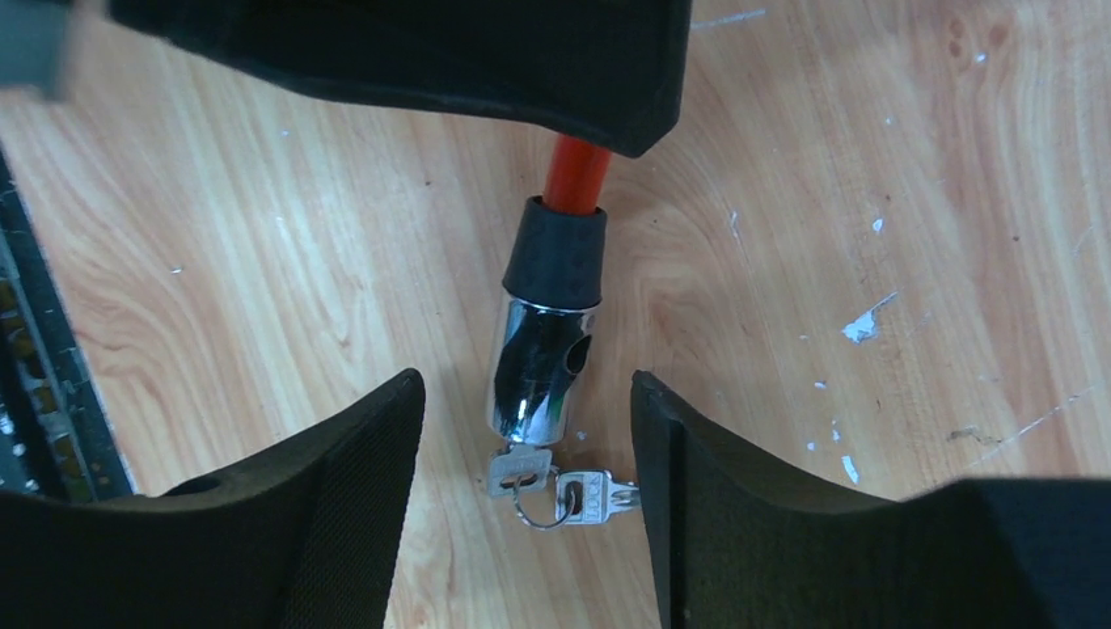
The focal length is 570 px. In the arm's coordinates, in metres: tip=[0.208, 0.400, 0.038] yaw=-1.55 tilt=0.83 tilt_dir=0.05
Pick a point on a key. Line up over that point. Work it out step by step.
Key: pixel (518, 469)
Where the gripper would land: (527, 385)
Gap right in the image ≈ -0.004 m
Gap up in the image ≈ -0.027 m
Image right, in the arm's axes = (cos(yaw), sin(yaw)) = (cos(-1.55), sin(-1.55)) = (0.021, -1.000)
Image up, in the arm's axes = (-sin(yaw), cos(yaw)) = (1.000, 0.021)
Move = gap right × image right + gap up × image up = -0.004 × (0.021, -1.000) + (-0.027) × (1.000, 0.021) = (-0.027, 0.003) m
Goal = tip + move = (0.208, 0.400) + (-0.027, 0.003) = (0.181, 0.403) m
Length of the move = √((-0.027)² + 0.003²) = 0.027 m
Lined up already (within 0.02 m)? 0.027 ≥ 0.02, so no
